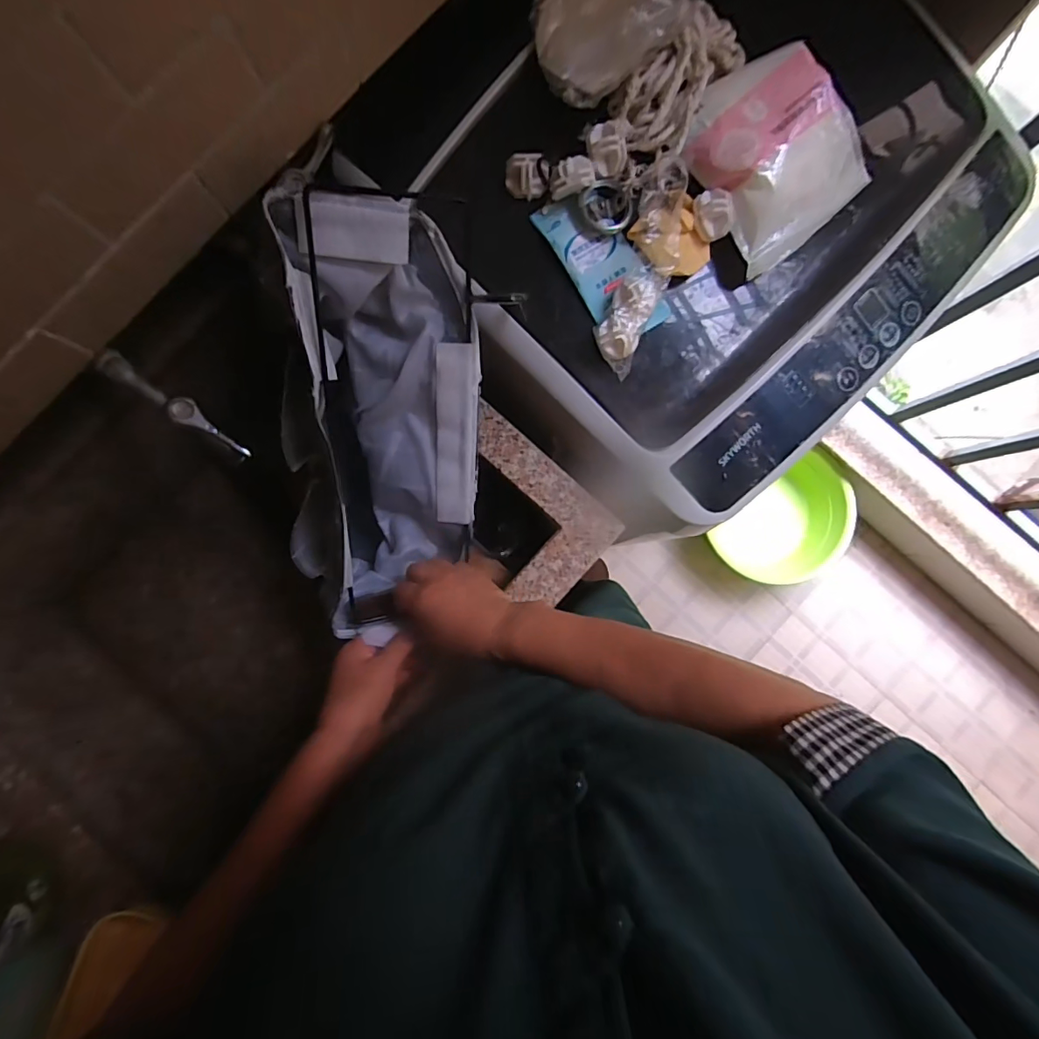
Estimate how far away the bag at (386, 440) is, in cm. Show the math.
Opposite edges: (348, 193), (383, 644)
Physical span ≈ 42.3 cm
Apparent span = √((383 - 348)² + (644 - 193)²) = 452 px
Focal length ≈ 490 px
Depth = focal length · physical span / apparent span = 490 · 42.3 / 452 = 45.9 cm
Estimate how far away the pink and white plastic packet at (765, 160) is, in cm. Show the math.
Opposite edges: (724, 76), (810, 238)
Physical span ≈ 15.0 cm
Apparent span = √((810 - 724)² + (238 - 76)²) = 183 px
Depth = focal length · physical span / apparent span = 490 · 15.0 / 183 = 40.2 cm
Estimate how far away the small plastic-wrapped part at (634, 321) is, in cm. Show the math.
Opposite edges: (655, 269), (605, 361)
Physical span ≈ 8.9 cm
Apparent span = √((655 - 605)² + (361 - 269)²) = 105 px
Depth = focal length · physical span / apparent span = 490 · 8.9 / 105 = 41.5 cm
